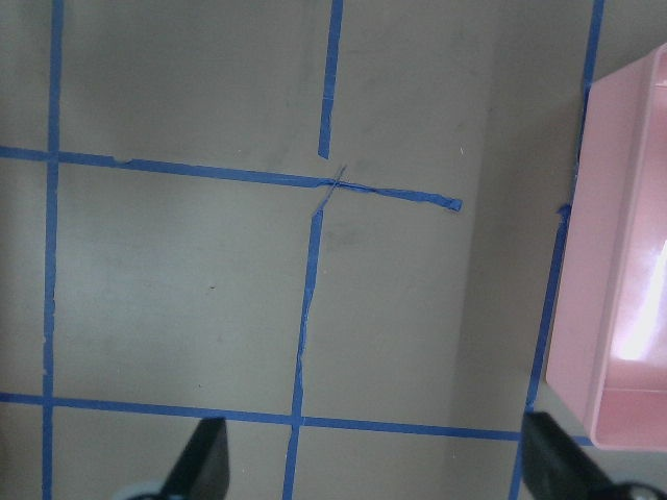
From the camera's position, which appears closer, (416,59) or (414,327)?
(416,59)

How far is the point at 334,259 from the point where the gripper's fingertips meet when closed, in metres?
0.31

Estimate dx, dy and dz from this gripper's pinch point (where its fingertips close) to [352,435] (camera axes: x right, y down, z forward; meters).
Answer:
(0.006, 0.130, 0.332)

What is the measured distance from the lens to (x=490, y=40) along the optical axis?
43.4 cm

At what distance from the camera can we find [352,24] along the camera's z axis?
428mm

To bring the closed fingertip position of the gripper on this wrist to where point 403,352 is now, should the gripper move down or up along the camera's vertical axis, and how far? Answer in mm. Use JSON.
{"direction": "down", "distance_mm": 42}

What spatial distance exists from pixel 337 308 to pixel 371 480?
0.617 feet

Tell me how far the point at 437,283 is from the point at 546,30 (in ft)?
0.82

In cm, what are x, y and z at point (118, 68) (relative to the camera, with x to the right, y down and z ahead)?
(-19.2, -16.2, 42.7)

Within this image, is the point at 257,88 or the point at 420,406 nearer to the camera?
the point at 257,88

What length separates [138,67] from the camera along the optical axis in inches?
16.83

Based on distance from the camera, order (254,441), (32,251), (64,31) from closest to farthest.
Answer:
(64,31) → (32,251) → (254,441)

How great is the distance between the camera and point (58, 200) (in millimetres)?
444

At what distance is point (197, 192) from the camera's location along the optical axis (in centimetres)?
44.8

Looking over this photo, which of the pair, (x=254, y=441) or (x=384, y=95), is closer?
(x=384, y=95)

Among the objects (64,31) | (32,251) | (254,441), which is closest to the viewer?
(64,31)

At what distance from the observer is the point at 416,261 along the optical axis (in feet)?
1.53

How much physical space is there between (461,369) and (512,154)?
0.21 metres

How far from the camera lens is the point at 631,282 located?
47.3 centimetres

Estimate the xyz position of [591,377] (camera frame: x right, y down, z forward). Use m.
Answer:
(0.211, 0.104, 0.397)

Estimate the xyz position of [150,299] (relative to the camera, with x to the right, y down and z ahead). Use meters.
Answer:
(-0.176, 0.046, 0.462)

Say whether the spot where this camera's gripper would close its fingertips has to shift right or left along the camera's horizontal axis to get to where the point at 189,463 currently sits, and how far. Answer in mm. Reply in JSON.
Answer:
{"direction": "left", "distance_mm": 48}

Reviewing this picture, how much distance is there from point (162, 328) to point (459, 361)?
294 mm

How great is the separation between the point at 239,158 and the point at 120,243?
13.7cm

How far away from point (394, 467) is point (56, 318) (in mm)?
366

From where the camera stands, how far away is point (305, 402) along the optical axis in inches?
19.08

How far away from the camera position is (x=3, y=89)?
426mm
